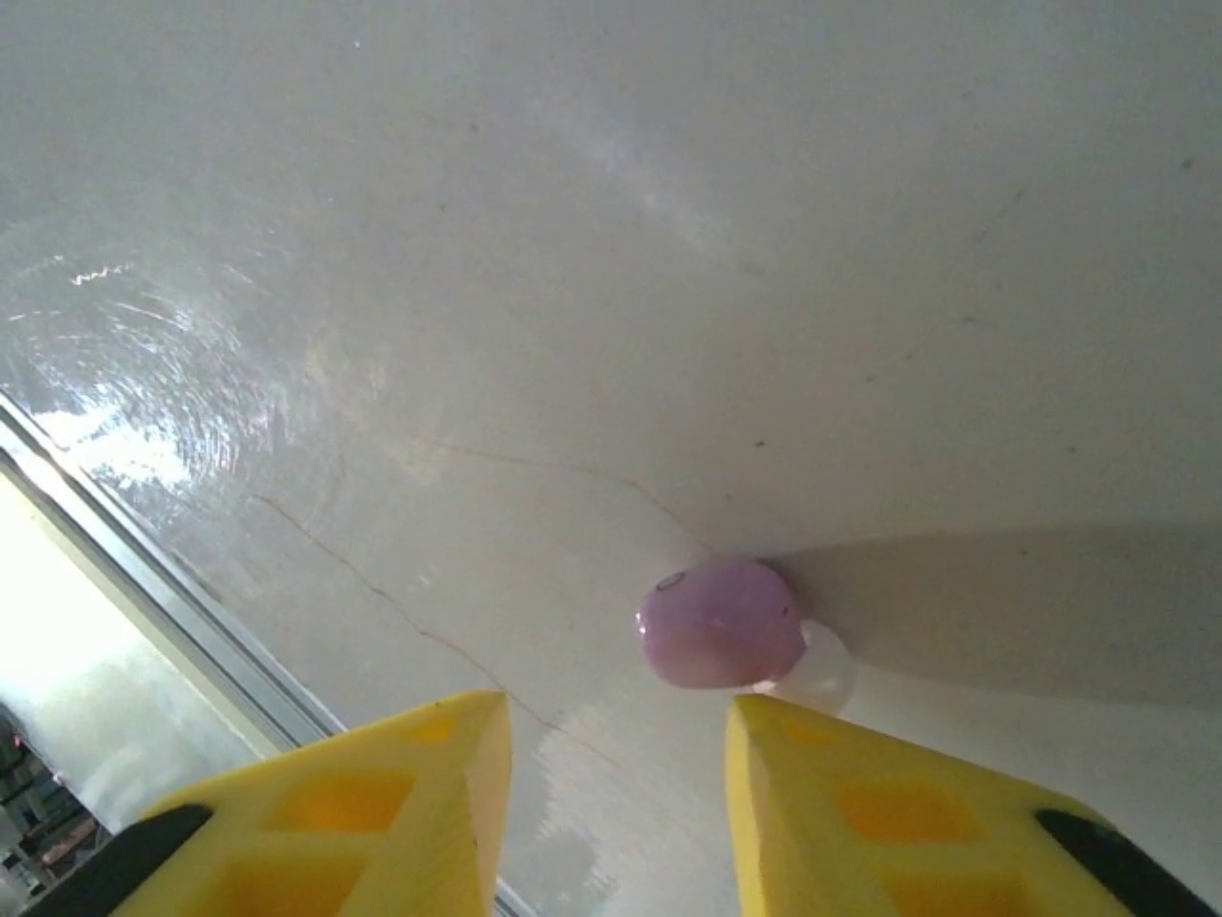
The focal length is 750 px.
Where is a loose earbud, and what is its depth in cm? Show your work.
Location: (716, 621)
Endpoints: (639, 611), (840, 643)
Apparent size = sqrt((840 - 639)**2 + (643 - 611)**2) = 204 px
Actual size ~ 2.6 cm
Depth = focal length * actual size / apparent size = 750 * 2.6 / 204 = 9.6 cm
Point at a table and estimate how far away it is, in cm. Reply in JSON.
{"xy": [573, 230], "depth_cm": 8.5}
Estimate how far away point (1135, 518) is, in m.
0.07
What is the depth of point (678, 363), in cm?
8.6
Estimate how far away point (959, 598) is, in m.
0.08
